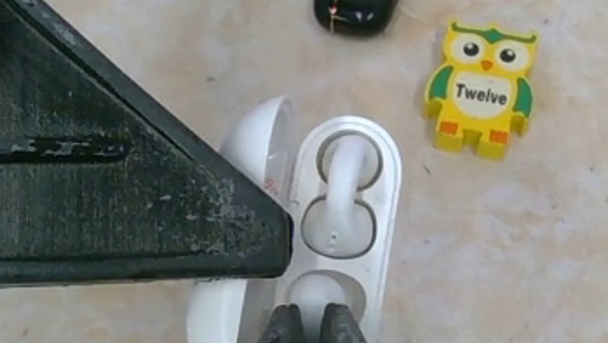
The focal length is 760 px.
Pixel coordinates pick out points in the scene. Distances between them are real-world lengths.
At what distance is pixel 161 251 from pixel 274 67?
0.296 metres

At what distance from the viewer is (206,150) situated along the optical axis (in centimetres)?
14.2

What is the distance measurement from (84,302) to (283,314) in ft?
0.876

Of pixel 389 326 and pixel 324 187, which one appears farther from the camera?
pixel 389 326

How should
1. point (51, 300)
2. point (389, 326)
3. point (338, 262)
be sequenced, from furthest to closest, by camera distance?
point (51, 300), point (389, 326), point (338, 262)

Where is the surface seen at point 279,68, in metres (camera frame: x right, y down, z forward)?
(-0.013, -0.056, 0.423)

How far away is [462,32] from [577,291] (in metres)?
0.146

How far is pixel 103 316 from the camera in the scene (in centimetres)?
37.5

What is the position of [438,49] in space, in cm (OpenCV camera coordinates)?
(7.4, -6.7, 41.7)

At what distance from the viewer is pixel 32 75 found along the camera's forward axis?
0.453 ft

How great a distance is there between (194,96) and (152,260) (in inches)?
11.52

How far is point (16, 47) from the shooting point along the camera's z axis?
0.453 ft

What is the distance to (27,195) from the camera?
0.442 feet

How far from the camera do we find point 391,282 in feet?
1.202

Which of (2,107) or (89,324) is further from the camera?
(89,324)

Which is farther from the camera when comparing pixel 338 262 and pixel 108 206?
pixel 338 262

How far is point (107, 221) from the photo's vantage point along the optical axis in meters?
0.136

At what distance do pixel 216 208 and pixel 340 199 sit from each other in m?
0.031

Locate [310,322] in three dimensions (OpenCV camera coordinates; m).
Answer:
(0.002, 0.031, 0.153)

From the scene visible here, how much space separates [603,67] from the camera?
0.402m

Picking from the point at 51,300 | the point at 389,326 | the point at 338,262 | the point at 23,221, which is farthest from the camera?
the point at 51,300

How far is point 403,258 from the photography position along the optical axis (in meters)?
0.371
